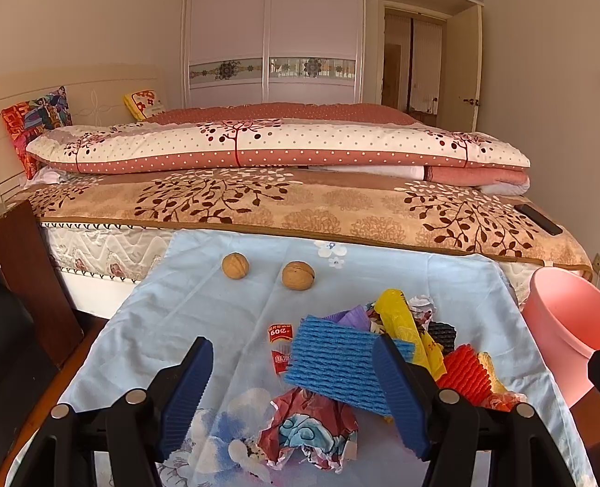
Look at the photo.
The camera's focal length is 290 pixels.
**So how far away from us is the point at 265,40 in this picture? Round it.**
2.2 m

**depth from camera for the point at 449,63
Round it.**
2.5 m

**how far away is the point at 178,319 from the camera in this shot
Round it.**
0.3 m

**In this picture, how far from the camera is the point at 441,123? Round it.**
2.9 m

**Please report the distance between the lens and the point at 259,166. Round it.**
0.7 m

